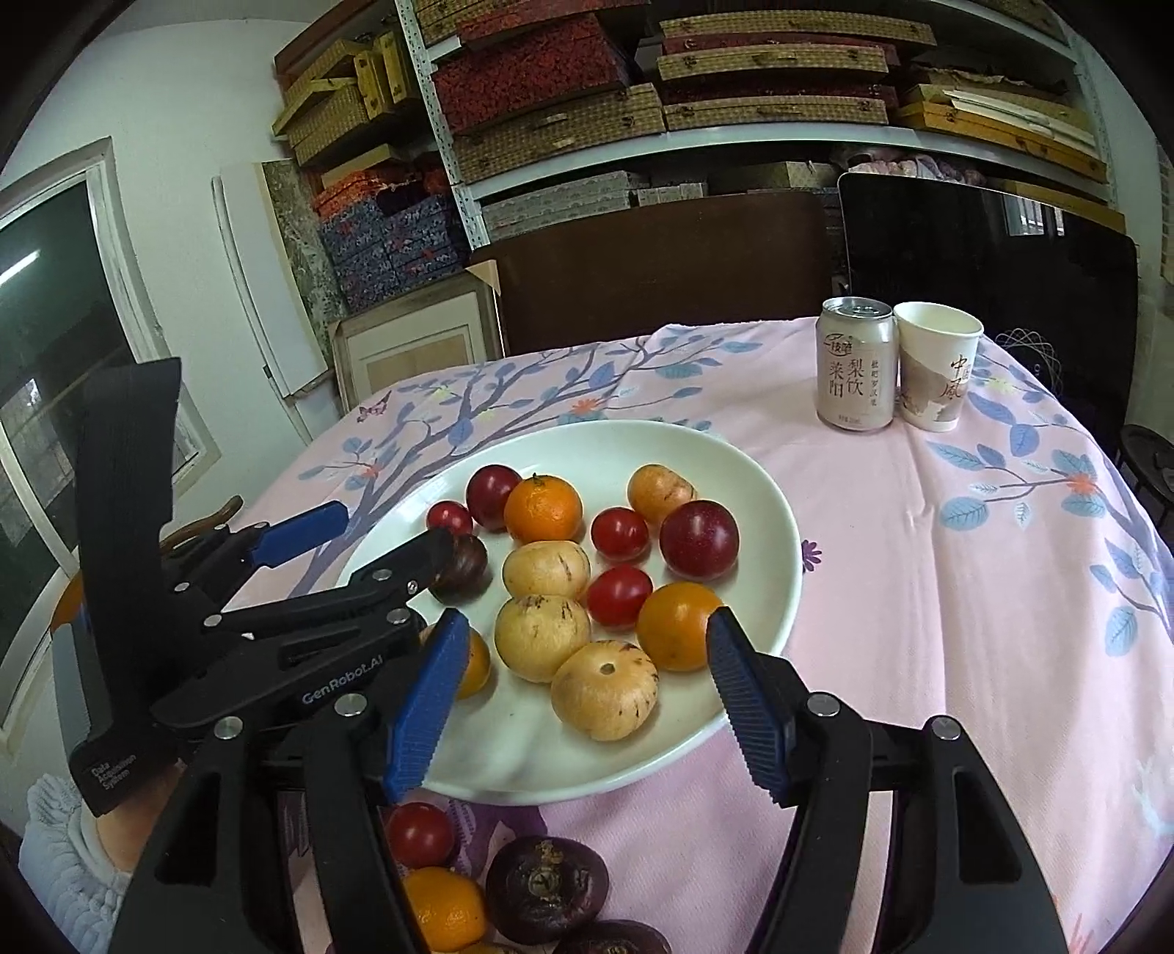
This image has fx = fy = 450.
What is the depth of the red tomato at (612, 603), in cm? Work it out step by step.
True size ≈ 3.1 cm
Opposite edges: (601, 626), (632, 565)
Apparent size = sqrt((632 - 601)^2 + (626 - 565)^2) = 68 px
Distance = focal length * true size / apparent size = 450 * 3.1 / 68 = 20.5 cm
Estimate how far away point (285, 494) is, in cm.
44.3
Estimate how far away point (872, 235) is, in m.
0.68
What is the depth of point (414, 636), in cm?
11.9
